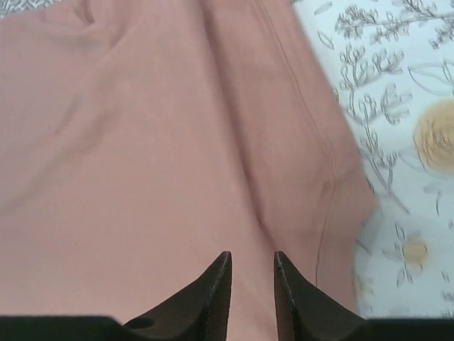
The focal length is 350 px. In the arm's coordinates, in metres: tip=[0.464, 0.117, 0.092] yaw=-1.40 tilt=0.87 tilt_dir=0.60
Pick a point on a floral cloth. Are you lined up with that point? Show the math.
Floral cloth: at (433, 78)
Spot straight below the gripper: (309, 232)
Offset right in the image ≈ 0.067 m
Offset up in the image ≈ 0.089 m
Image right, in the arm's axes = (cos(yaw), sin(yaw)) = (cos(-1.40), sin(-1.40)) = (0.170, -0.985)
Image up, in the arm's axes = (-sin(yaw), cos(yaw)) = (0.985, 0.170)
Move = offset right · image right + offset up · image up = 0.067 · (0.170, -0.985) + 0.089 · (0.985, 0.170) = (0.099, -0.051) m
New position = tip + move = (0.464, 0.117) + (0.099, -0.051) = (0.563, 0.066) m
Length of the move = √(0.099² + (-0.051)²) = 0.111 m
Lined up (within 0.02 m)? 0.111 ≥ 0.02, so no
